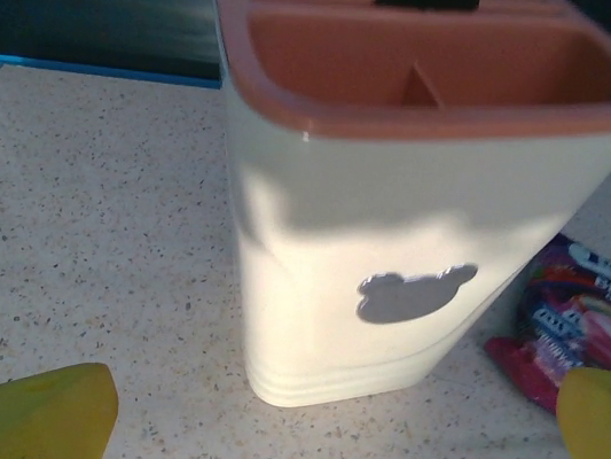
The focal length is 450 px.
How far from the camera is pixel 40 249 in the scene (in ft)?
1.016

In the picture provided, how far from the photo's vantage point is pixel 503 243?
0.508 feet

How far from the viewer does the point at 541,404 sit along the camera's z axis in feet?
0.838

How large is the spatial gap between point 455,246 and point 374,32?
0.247ft

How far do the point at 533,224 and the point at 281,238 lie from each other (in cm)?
8.7

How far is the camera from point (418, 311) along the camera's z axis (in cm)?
18.4

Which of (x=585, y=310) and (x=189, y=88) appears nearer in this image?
(x=585, y=310)

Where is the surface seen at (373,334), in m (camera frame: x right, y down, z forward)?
(0.030, 0.046, 0.194)

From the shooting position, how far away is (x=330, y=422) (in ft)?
0.833

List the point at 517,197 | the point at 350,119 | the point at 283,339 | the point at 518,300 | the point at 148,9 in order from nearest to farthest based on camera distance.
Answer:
the point at 350,119, the point at 517,197, the point at 283,339, the point at 518,300, the point at 148,9

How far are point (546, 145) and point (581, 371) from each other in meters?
0.062

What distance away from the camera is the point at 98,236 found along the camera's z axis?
0.321 meters

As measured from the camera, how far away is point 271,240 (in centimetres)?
13.7

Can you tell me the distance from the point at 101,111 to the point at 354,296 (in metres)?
0.344

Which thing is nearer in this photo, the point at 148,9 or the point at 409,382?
the point at 409,382

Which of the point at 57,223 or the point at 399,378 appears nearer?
the point at 399,378

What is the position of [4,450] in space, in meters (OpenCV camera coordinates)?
(-0.044, 0.032, 0.067)

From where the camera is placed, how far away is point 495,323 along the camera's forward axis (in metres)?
0.305

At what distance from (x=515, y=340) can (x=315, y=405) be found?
0.129 m

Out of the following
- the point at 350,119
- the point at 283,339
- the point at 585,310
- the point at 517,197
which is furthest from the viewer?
the point at 585,310

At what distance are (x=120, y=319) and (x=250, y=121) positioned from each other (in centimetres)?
21.6

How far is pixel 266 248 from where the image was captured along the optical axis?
142 millimetres

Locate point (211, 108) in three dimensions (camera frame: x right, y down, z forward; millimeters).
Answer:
(-89, -116, 430)
